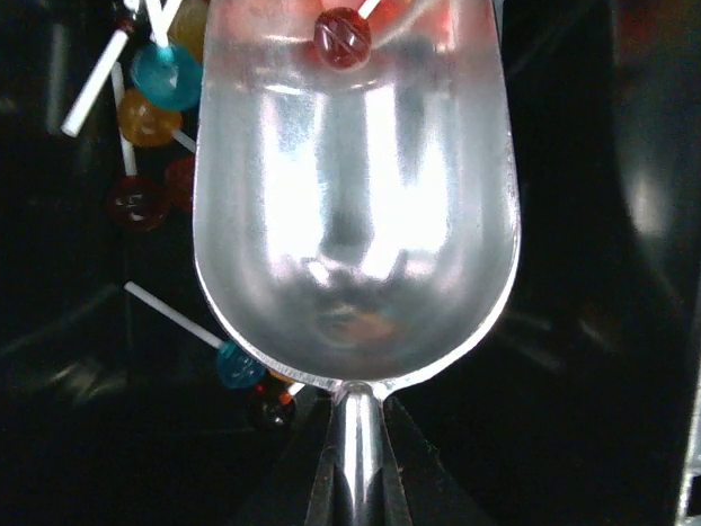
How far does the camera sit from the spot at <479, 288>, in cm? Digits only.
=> 8.4
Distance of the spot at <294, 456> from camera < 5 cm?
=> No
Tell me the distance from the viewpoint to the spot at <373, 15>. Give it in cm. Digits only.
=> 10.9
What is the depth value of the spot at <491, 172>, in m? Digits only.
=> 0.089
